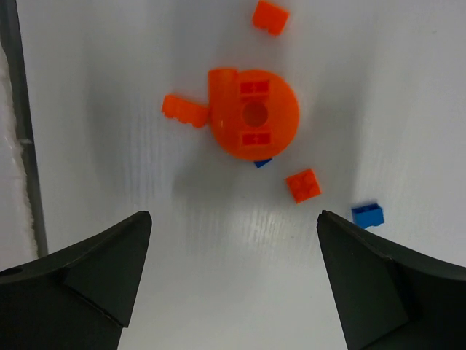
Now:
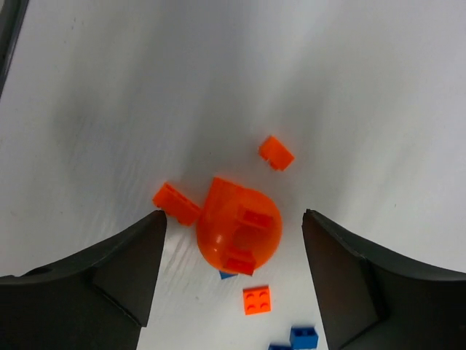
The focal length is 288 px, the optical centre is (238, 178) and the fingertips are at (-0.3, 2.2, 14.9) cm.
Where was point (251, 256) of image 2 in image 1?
[264, 125]
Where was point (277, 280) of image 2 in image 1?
[318, 162]
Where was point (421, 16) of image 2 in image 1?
out of view
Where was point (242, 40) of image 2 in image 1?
out of view
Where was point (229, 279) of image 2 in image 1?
[266, 167]
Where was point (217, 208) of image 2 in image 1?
[220, 98]
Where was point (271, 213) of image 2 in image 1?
[272, 79]
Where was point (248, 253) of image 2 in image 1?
[261, 123]
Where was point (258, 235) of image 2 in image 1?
[265, 104]
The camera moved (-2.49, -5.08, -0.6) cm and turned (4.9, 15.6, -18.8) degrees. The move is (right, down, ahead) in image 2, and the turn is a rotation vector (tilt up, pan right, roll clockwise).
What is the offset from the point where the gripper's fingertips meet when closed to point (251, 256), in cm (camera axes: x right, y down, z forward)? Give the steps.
Match in image 1: (264, 125)
Lens distortion: small
Corrected for the turn = (264, 125) rotated by (-4.9, -15.6, 18.8) degrees = (198, 148)
Parallax in y = 148 - 256 = -108 px
Pixels from centre = 148 - 178 = -30 px
Depth = (focal length · move down - pixels from centre · move ahead) / parallax = (288 · (-5.08) - (-30) · (-0.6)) / (-108) = (-1463.04 - 18) / (-108) = -1481.04 / (-108) = 13.7 cm
Right of the camera = (x - centre x) · depth / focal length = (251 - 238) · 13.7 / 288 = 0.6 cm
Down from the camera = (y - centre y) · depth / focal length = (256 - 178) · 13.7 / 288 = 3.7 cm
From the fingertips = (right, down, depth) - fingertips = (0.6, 3.7, 13.7) - (-0.3, 2.2, 14.9) = (0.9, 1.5, -1.2) cm
Between the fingers? yes
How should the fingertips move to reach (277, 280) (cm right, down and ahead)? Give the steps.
Match in image 1: (318, 162)
Lens distortion: small
Corrected for the turn = (318, 162) rotated by (-4.9, -15.6, 18.8) degrees = (236, 200)
Parallax in y = 200 - 280 = -80 px
Pixels from centre = 200 - 178 = 22 px
Depth = (focal length · move down - pixels from centre · move ahead) / parallax = (288 · (-5.08) - 22 · (-0.6)) / (-80) = (-1463.04 - (-13.2)) / (-80) = -1449.84 / (-80) = 18.1 cm
Right of the camera = (x - centre x) · depth / focal length = (277 - 238) · 18.1 / 288 = 2.5 cm
Down from the camera = (y - centre y) · depth / focal length = (280 - 178) · 18.1 / 288 = 6.4 cm
From the fingertips = (right, down, depth) - fingertips = (2.5, 6.4, 18.1) - (-0.3, 2.2, 14.9) = (2.8, 4.2, 3.2) cm
Between the fingers? no
